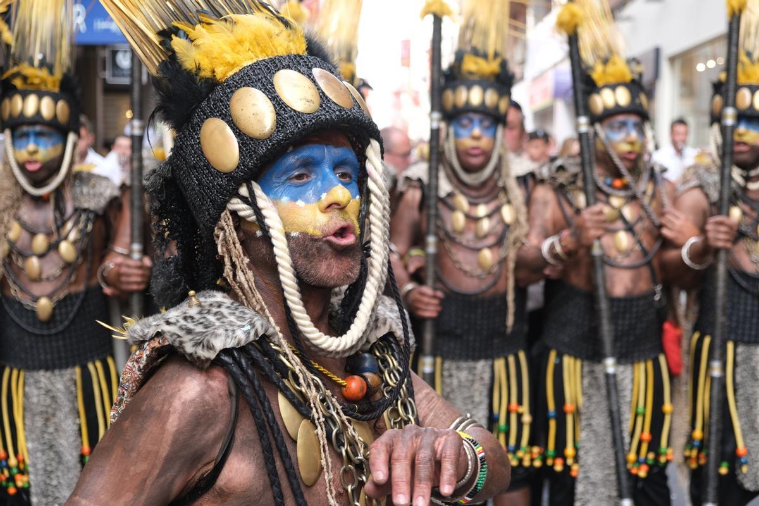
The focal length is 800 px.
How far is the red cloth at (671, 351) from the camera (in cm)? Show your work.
Opposite edges: (671, 320), (672, 375)
Actual size ≈ 30.7 cm
Apparent size = √((672 - 671)² + (375 - 320)²) = 55 px
Depth = focal length · actual size / apparent size = 800 · 30.7 / 55 = 446.5 cm
